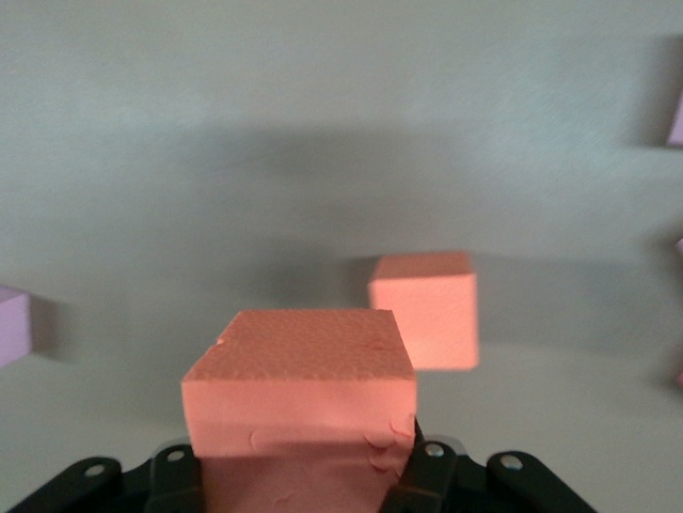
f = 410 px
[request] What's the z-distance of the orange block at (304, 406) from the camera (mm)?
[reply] 108 mm or so.
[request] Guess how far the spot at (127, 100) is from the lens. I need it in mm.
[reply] Roughly 314 mm.
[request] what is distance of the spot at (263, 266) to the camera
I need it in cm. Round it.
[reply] Maybe 33 cm.
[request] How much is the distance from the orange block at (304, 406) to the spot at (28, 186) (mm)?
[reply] ~371 mm
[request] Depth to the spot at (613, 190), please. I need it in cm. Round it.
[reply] Roughly 27 cm from the viewpoint.
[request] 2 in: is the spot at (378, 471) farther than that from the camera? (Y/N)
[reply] Y.
